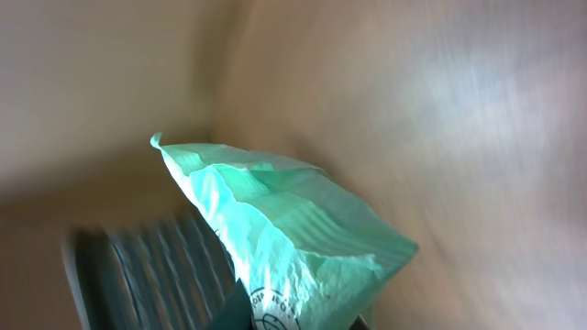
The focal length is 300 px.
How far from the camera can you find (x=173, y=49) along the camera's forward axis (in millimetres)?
435

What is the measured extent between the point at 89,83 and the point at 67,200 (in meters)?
0.421

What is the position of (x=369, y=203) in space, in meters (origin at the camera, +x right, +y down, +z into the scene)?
(0.075, 0.038, 0.286)

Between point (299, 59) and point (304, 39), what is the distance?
2.2 cm

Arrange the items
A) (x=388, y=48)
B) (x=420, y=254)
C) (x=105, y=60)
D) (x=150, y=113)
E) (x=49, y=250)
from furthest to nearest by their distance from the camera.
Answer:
(x=49, y=250) > (x=150, y=113) > (x=105, y=60) > (x=420, y=254) > (x=388, y=48)

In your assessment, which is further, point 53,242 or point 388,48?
point 53,242

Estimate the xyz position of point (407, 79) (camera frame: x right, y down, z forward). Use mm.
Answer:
(81, -59, 206)

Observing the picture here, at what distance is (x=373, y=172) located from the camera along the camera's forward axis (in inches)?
10.50

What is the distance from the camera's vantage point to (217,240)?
0.406 m

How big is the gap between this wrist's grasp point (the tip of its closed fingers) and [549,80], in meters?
0.148

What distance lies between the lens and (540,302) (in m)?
0.171

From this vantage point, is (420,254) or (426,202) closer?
(426,202)

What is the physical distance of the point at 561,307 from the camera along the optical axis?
162 mm

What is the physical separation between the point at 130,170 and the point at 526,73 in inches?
33.17

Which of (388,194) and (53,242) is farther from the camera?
(53,242)

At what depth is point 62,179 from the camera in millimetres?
711

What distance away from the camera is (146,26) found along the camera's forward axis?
1.204 ft

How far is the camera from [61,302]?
659mm

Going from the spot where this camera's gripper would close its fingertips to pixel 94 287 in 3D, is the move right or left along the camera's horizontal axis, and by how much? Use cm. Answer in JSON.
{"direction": "left", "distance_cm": 21.8}

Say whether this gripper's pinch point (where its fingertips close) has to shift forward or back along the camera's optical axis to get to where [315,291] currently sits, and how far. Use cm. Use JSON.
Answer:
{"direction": "back", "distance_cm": 3.2}

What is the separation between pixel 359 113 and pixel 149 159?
0.702m

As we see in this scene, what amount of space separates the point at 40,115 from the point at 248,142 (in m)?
0.330

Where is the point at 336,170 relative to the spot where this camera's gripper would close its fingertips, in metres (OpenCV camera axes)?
(0.049, -0.027, 0.224)

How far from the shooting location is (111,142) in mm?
660

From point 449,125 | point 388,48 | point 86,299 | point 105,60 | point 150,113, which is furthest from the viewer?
point 150,113

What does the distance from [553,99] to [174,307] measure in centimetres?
39.7

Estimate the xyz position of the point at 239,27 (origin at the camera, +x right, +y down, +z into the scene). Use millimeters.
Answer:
(-73, -197, 427)
